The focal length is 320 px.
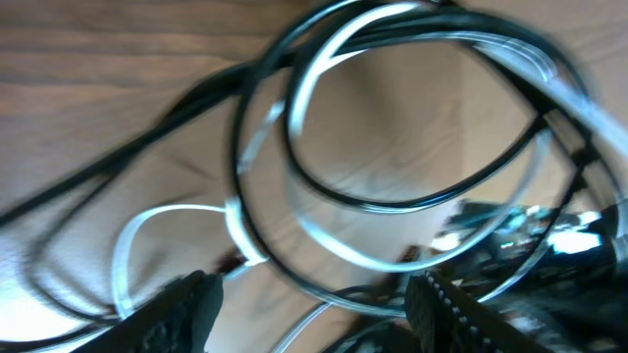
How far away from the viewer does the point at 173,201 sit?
237mm

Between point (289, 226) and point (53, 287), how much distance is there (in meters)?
0.200

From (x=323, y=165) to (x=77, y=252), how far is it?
0.812 ft

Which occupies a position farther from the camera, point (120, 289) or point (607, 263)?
point (120, 289)

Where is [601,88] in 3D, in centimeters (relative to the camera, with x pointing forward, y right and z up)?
(63.6, 57.4, 17.9)

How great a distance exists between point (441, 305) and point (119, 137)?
0.688 ft

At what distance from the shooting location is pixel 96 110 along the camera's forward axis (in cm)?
19.3

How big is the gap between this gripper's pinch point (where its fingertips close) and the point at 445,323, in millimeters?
37

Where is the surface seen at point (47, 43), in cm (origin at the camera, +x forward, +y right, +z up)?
(17.2, -14.7, 7.3)

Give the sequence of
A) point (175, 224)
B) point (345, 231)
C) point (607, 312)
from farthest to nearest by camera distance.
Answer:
1. point (345, 231)
2. point (175, 224)
3. point (607, 312)

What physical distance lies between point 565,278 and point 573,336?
31 mm

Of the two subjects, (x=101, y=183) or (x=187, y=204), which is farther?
(x=187, y=204)

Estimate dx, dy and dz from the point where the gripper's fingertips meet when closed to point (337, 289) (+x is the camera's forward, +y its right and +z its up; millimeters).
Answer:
(332, 29, -117)

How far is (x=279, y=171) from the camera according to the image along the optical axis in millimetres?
321

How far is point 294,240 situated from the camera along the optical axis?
0.350 m

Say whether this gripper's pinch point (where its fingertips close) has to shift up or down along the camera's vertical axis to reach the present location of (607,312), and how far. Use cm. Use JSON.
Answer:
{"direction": "down", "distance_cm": 2.1}

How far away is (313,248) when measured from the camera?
1.236ft

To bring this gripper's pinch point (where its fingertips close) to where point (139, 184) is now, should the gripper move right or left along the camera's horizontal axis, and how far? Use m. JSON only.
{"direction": "left", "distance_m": 0.120}

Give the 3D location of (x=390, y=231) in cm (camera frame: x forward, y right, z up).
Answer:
(53.7, 12.4, -9.2)

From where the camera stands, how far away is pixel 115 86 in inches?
7.86

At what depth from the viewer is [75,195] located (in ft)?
0.619

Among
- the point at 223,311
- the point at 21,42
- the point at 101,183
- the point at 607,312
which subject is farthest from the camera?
the point at 223,311

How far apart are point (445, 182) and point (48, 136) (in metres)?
0.740

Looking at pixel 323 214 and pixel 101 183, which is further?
pixel 323 214

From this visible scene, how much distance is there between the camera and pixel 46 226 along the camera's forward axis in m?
0.180

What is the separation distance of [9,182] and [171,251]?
105 millimetres

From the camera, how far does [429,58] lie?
0.600m
